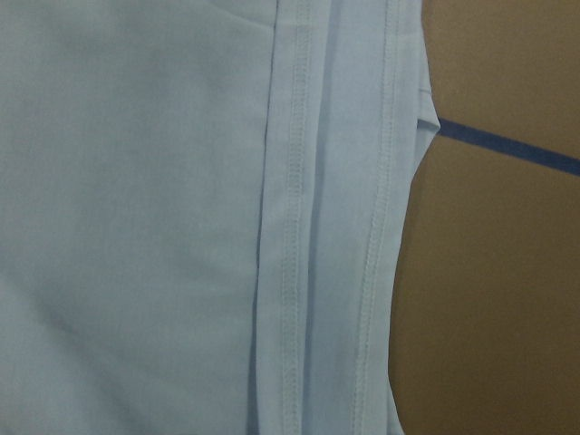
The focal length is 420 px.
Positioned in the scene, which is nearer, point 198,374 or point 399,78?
point 198,374

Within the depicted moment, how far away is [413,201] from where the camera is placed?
0.224 meters

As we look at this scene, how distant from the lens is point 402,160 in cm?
22.4

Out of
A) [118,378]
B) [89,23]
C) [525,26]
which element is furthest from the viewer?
[525,26]

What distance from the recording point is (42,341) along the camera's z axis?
7.27 inches

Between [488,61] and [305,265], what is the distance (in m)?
0.164

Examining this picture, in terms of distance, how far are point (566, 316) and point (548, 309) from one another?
1.1cm

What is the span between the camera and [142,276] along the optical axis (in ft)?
0.640

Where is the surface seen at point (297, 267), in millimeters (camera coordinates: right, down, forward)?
(3, 25, 207)

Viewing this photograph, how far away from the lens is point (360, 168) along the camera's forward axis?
22.0 cm

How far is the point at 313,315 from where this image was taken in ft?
0.669

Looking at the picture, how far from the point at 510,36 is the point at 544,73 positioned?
0.098 feet

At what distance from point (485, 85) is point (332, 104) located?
0.309ft

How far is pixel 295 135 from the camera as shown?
0.218 m

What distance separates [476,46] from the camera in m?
0.247

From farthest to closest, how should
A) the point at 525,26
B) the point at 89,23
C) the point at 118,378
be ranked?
1. the point at 525,26
2. the point at 89,23
3. the point at 118,378

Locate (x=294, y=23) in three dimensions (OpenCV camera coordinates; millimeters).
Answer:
(2, -106, 230)

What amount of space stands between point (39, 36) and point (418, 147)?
203 mm

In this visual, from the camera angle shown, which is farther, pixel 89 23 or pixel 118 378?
pixel 89 23

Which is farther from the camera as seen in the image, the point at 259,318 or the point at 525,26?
the point at 525,26

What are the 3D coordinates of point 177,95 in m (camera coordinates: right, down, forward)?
(-0.058, -0.061, 0.213)

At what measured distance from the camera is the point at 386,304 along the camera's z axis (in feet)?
0.691

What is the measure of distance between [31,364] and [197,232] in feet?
0.299
